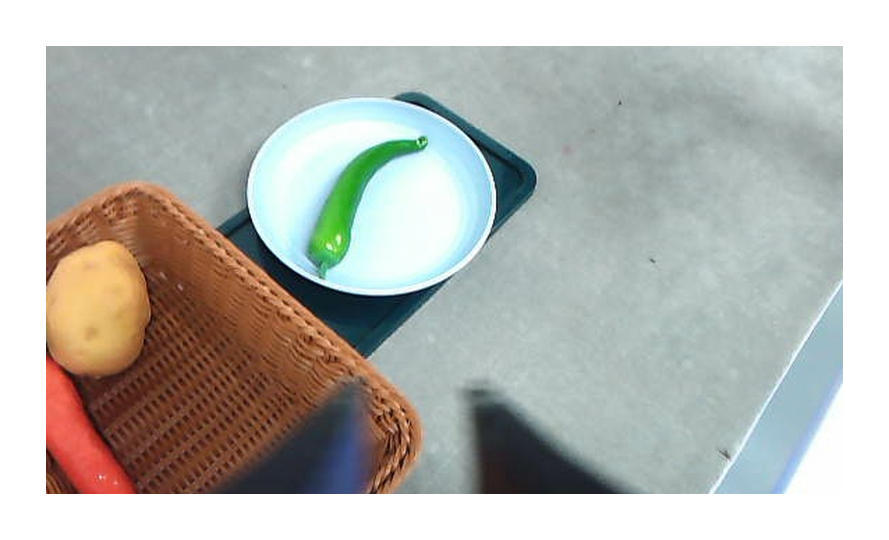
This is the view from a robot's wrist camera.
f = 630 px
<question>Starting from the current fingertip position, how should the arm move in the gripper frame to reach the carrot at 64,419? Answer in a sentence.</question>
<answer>That's 21.1 centimeters left, 14.4 centimeters down and 21.2 centimeters forward.</answer>
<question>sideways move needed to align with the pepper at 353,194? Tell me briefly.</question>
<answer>5.2 centimeters left or so.</answer>
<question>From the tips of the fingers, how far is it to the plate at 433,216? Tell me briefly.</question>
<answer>41.1 centimeters away.</answer>
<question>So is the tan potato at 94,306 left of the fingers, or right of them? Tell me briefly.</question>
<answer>Left!</answer>
